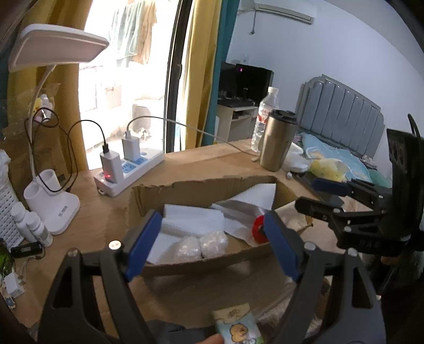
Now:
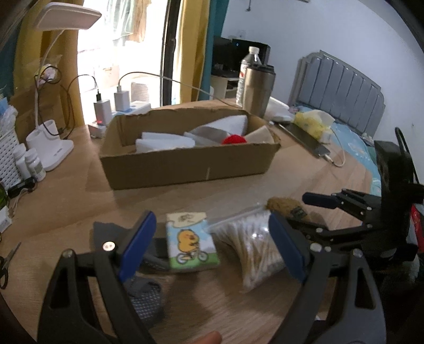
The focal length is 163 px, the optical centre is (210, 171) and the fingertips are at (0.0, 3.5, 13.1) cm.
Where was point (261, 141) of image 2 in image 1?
[295, 223]
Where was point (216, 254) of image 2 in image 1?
[262, 337]
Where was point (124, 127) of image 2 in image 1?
[143, 198]
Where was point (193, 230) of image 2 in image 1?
[242, 323]
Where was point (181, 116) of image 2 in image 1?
[208, 187]
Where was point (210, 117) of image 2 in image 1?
[238, 187]
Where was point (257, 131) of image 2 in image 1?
[288, 205]
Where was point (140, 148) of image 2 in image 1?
[166, 228]
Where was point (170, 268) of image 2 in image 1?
out of view
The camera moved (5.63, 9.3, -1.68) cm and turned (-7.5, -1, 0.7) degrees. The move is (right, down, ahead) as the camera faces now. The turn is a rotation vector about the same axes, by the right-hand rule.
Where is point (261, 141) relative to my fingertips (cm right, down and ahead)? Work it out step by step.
In image 1: (295, 223)
Lens distortion: too large to triangulate
Estimated depth ≈ 26.0 cm
Right of the camera ≈ 8.5 cm
Down from the camera ≈ -5.0 cm
Offset = (right, down, depth) - fingertips = (8.5, -5.0, 26.0) - (0.0, 3.5, 13.1) = (8.5, -8.5, 12.9) cm
Would the fingertips close on that exact spot? no
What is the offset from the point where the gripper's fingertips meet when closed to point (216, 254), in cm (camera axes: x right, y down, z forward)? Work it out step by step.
In image 1: (262, 337)
Lens distortion: too large to triangulate
Estimated depth ≈ 14.1 cm
Right of the camera ≈ 0.5 cm
Down from the camera ≈ 8.0 cm
Offset = (right, down, depth) - fingertips = (0.5, 8.0, 14.1) - (0.0, 3.5, 13.1) = (0.5, 4.5, 1.0) cm
Would the fingertips close on that exact spot? no
